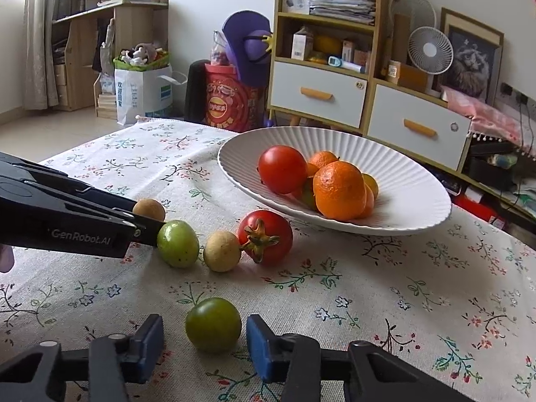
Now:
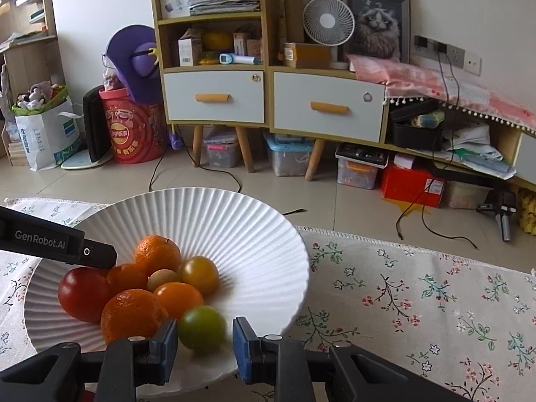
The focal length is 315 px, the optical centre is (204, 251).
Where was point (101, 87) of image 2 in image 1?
[207, 61]
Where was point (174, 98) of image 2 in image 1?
[279, 86]
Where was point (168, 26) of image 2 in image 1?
[286, 19]
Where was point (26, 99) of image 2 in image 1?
[130, 54]
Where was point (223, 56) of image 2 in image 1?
[332, 59]
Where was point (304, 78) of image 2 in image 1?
[402, 96]
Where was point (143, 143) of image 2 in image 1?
[238, 122]
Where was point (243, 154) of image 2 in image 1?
hidden
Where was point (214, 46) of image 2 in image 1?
[323, 48]
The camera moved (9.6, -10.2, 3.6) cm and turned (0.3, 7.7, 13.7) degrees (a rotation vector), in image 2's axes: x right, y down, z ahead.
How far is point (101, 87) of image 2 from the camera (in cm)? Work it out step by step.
Match in image 1: (207, 61)
Lens distortion: too large to triangulate
Estimated depth ≈ 122.6 cm
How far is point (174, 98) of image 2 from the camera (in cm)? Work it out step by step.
Match in image 1: (279, 86)
Lens distortion: too large to triangulate
Estimated depth ≈ 102.9 cm
